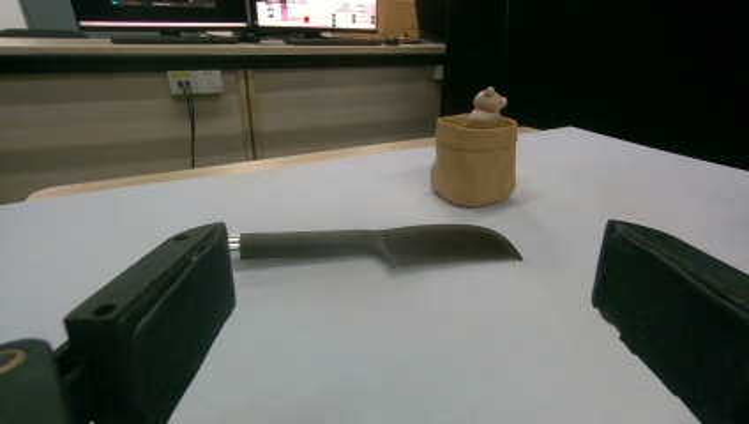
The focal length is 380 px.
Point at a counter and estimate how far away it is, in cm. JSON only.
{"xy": [304, 50], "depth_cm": 136.8}
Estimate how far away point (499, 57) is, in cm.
146.9
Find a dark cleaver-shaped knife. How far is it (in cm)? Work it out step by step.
Position in the image: (380, 244)
Edges: (239, 256), (511, 242)
Apparent size = √((511 - 239)² + (256 - 242)²) = 272 px
Real size ≈ 20.9 cm
Depth = focal length · real size / apparent size = 380 · 20.9 / 272 = 29.2 cm
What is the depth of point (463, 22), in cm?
134.6
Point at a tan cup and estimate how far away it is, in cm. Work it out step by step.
Position in the image: (474, 159)
Edges: (435, 159), (515, 163)
Apparent size = √((515 - 435)² + (163 - 159)²) = 80 px
Real size ≈ 7.6 cm
Depth = focal length · real size / apparent size = 380 · 7.6 / 80 = 36.1 cm
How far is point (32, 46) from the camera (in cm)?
100.6
